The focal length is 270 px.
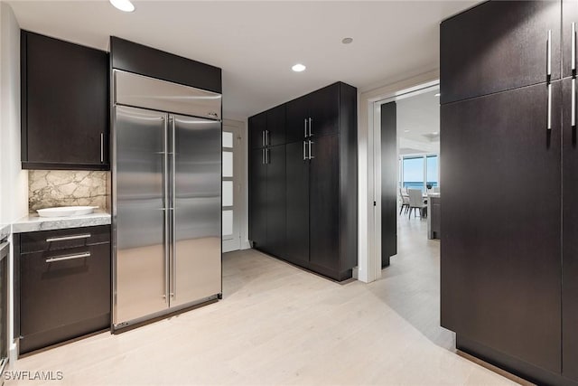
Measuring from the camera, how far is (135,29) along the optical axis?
207cm

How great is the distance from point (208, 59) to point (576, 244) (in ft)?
9.91

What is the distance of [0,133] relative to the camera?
5.71 feet

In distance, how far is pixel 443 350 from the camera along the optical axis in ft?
6.49

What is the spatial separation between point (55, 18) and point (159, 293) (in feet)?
7.50

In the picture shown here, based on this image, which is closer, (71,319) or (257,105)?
(71,319)

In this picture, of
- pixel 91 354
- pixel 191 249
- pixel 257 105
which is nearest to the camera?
pixel 91 354

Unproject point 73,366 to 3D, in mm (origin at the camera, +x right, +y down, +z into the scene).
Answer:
(-1472, 1185, 1816)

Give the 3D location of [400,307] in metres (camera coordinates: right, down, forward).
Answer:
(1.12, 1.15, 2.67)

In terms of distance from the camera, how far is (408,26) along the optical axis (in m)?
2.01

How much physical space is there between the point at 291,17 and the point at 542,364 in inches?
107

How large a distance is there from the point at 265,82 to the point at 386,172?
2091 millimetres

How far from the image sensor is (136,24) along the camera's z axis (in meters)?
2.01

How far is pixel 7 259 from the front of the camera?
5.75 ft

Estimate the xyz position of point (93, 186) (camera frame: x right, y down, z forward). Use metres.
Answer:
(-1.96, -0.06, 2.66)

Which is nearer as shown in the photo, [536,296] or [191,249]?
[536,296]

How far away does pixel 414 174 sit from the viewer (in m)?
11.7

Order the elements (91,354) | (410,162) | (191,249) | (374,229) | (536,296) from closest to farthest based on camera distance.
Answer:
(536,296) < (91,354) < (191,249) < (374,229) < (410,162)

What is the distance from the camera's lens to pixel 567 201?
4.77 ft

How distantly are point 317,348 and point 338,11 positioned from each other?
2.44 metres

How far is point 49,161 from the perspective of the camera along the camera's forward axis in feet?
7.09

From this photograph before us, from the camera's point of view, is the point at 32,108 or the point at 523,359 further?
the point at 32,108

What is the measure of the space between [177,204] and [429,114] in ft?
17.4
